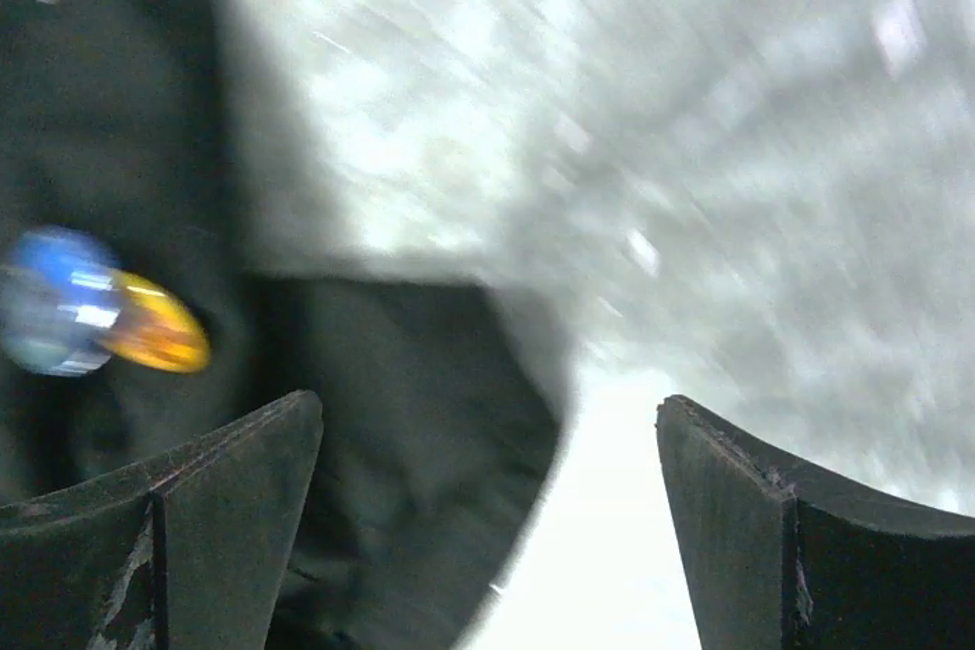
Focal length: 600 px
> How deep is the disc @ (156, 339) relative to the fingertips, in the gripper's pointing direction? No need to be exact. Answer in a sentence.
Along the gripper's pointing direction, the disc @ (156, 339) lies ahead of the fingertips by 3 cm.
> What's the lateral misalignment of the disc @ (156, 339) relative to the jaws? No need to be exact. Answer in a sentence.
The side-to-side move that centers the gripper on the disc @ (156, 339) is 10 cm to the left.
